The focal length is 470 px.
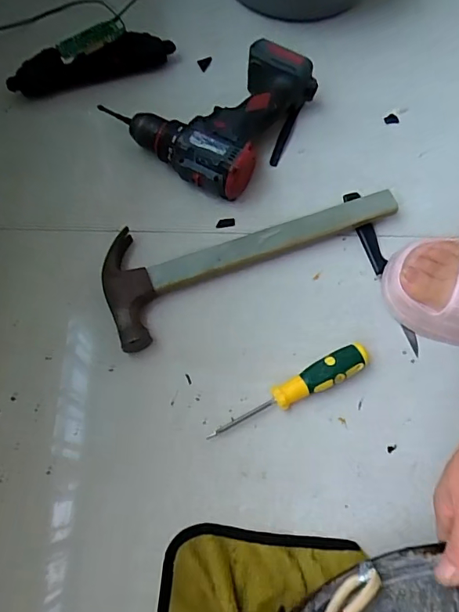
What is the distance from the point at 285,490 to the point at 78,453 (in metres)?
0.191

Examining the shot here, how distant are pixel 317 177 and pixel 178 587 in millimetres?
444

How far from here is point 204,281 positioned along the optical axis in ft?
1.588

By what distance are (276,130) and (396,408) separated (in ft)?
1.133

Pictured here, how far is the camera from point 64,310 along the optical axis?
470 mm

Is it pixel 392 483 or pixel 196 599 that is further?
pixel 392 483

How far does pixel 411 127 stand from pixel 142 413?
1.568 feet

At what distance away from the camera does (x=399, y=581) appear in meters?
0.339

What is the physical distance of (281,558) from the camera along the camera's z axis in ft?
1.310

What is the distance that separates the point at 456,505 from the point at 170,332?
0.288 metres

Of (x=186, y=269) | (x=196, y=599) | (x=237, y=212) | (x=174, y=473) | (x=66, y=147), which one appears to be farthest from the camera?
(x=66, y=147)

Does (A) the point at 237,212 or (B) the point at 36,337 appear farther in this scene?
(A) the point at 237,212

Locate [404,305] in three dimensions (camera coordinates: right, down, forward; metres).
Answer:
(0.174, 0.000, 0.465)

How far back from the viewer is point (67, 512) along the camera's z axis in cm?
40.3

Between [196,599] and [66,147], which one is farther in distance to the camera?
[66,147]

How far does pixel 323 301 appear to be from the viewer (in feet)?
1.634

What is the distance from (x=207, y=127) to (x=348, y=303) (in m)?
0.243

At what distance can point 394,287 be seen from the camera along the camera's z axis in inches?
18.58

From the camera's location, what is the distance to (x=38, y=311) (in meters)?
0.470

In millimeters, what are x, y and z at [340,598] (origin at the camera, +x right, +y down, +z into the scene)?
(79, 208, 332)

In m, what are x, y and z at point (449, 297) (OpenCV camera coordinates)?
(0.215, -0.009, 0.458)

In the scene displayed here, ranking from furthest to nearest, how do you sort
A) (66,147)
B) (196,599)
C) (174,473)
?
1. (66,147)
2. (174,473)
3. (196,599)

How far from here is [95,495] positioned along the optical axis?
41.0 cm
